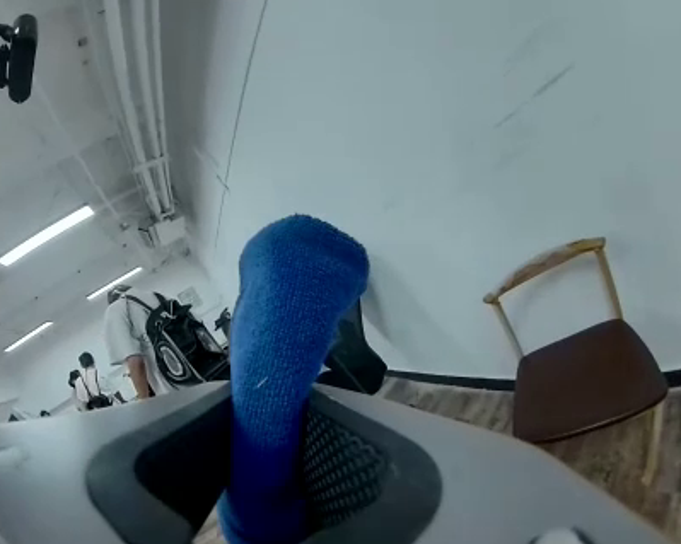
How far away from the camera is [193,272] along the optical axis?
16.135 feet

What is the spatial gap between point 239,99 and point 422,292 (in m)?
1.572

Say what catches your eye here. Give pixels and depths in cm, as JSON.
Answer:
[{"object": "cloth", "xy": [289, 343], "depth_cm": 9.0}]

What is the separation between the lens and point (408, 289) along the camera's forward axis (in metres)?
1.377

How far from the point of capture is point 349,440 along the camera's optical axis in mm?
78

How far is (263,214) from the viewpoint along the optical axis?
2.003 metres

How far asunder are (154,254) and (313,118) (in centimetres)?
467.5

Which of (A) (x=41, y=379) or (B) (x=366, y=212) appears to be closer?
(B) (x=366, y=212)

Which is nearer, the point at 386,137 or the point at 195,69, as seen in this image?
the point at 386,137

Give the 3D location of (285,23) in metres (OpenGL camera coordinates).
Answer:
(-0.173, 1.120, -0.864)

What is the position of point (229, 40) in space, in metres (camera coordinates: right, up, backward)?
(-0.561, 1.369, -1.087)

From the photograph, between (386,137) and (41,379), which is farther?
(41,379)

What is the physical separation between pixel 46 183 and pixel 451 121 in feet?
11.844

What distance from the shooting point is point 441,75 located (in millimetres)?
711

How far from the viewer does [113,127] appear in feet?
5.995

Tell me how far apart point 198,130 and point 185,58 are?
643mm

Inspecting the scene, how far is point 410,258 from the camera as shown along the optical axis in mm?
1257

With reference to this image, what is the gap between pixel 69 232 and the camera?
2327 mm
